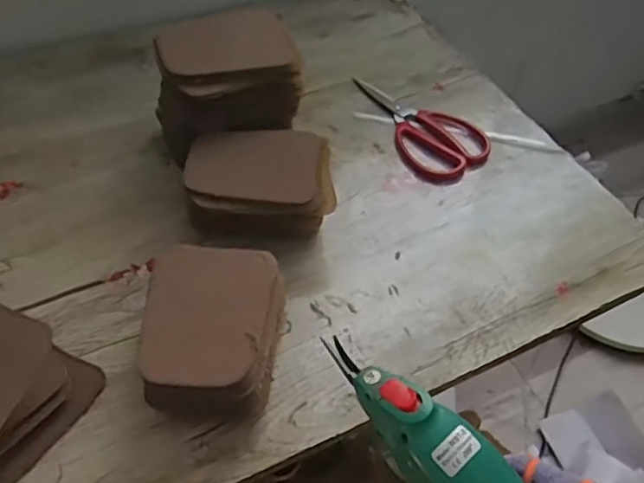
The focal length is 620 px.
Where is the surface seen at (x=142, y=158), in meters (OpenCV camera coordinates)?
(-0.196, -0.090, 0.678)

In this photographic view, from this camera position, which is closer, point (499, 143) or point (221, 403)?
point (221, 403)

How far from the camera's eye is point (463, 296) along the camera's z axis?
578 millimetres

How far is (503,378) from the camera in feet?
3.770

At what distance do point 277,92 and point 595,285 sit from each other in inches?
14.17

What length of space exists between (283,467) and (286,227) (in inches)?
9.16

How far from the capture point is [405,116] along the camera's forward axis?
0.746 metres

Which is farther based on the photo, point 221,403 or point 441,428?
point 221,403

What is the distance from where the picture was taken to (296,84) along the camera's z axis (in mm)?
618

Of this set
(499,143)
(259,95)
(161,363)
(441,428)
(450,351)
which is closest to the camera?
(441,428)

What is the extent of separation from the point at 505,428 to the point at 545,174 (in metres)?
0.573

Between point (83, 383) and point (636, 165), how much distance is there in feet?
5.183

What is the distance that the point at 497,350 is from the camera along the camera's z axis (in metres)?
0.544

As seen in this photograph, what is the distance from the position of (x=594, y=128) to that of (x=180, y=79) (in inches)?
58.06

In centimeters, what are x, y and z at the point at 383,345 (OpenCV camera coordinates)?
(5.3, 9.1, 54.0)

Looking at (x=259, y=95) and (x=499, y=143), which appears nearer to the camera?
(x=259, y=95)

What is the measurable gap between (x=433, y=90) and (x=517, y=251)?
0.267 metres

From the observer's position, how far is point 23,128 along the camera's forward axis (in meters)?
0.706

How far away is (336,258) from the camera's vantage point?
0.601 metres

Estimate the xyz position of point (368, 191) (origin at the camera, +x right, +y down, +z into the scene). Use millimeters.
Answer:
(50, -53, 665)

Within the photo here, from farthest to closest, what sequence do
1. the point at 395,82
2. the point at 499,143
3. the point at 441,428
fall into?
the point at 395,82 → the point at 499,143 → the point at 441,428

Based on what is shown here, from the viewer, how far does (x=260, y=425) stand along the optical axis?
1.587 feet

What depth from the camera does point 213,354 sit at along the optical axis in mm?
448
